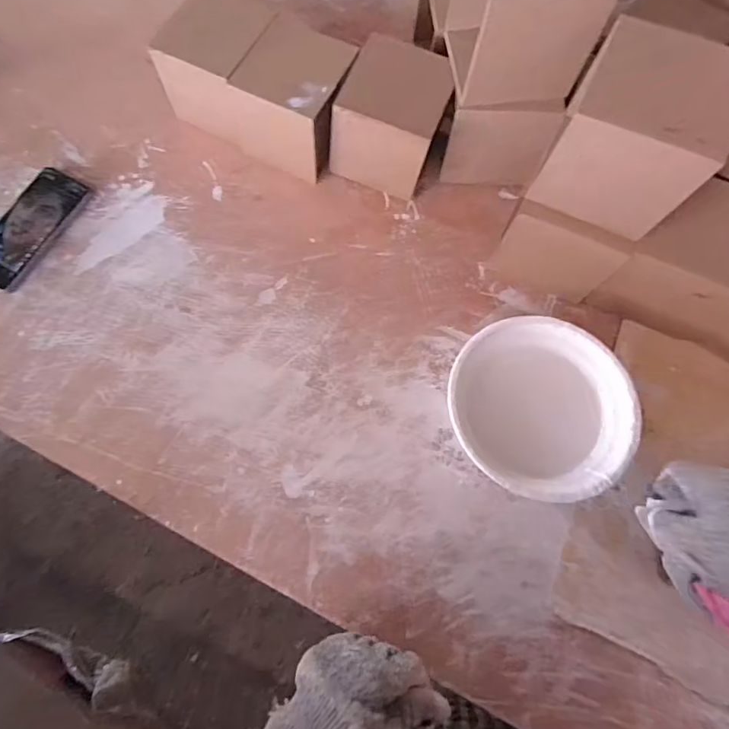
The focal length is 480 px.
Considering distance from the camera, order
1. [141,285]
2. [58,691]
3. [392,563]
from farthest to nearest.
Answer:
[58,691] > [141,285] > [392,563]

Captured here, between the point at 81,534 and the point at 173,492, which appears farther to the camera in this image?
the point at 81,534

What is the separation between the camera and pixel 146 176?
22.93 inches

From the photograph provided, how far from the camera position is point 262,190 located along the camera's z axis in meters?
0.583

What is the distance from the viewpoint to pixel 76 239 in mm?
545

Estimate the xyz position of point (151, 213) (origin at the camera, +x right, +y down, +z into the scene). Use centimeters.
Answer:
(-26.8, -18.9, 56.6)

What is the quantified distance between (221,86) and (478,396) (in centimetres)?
43.7

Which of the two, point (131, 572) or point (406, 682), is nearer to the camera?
point (406, 682)

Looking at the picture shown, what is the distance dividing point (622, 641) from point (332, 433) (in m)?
0.320

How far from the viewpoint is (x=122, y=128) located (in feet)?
1.963

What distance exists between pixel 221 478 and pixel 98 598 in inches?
37.17

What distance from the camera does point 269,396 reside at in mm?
515

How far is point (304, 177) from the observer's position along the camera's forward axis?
1.910 ft

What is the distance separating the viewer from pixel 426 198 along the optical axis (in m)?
0.595

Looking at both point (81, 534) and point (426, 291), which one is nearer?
point (426, 291)

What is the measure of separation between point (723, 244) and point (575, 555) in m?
0.321

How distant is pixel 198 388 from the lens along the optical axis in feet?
1.696

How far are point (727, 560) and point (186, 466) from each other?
0.437 meters

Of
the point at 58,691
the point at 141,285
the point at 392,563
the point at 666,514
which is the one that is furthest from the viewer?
the point at 58,691

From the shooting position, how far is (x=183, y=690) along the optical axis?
109.1cm

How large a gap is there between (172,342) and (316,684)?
35.4 cm

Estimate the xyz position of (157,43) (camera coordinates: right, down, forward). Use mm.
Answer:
(-232, -360, 496)

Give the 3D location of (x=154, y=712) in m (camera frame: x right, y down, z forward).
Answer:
(-0.467, 0.759, 1.073)
